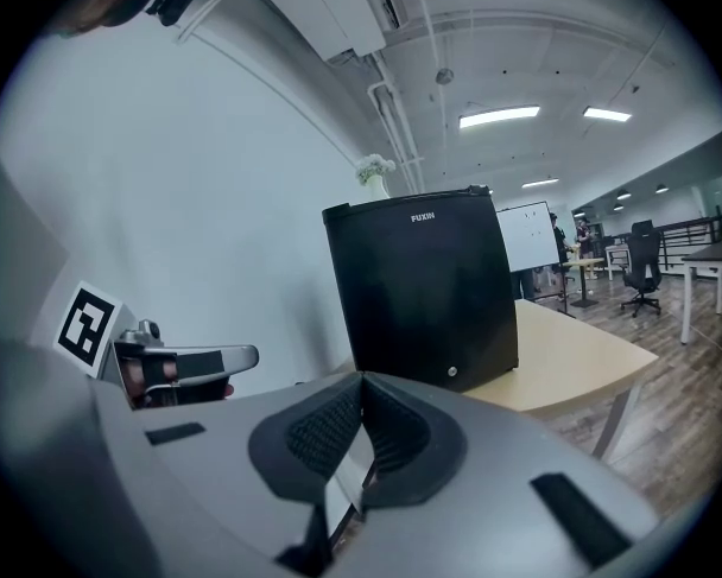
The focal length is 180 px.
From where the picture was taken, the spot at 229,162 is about 42.1 centimetres away.
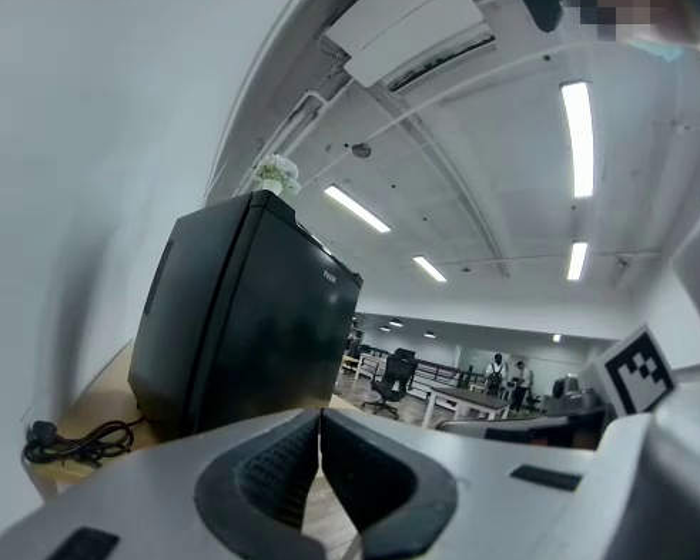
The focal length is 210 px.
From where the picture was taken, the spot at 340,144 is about 294.5 centimetres away.
